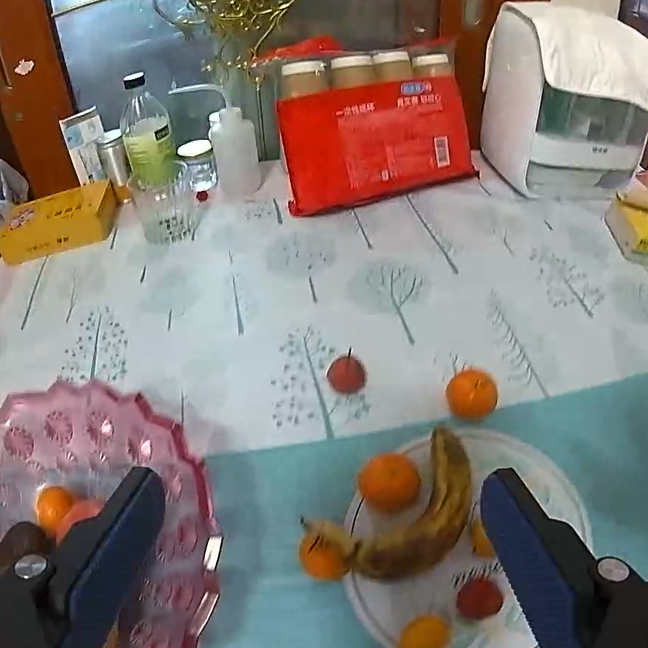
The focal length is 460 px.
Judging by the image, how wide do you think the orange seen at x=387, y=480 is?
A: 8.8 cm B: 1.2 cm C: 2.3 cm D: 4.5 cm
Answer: D
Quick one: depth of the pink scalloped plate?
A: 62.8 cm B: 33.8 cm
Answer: B
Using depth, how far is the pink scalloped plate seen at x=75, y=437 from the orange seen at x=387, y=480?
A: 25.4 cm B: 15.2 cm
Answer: A
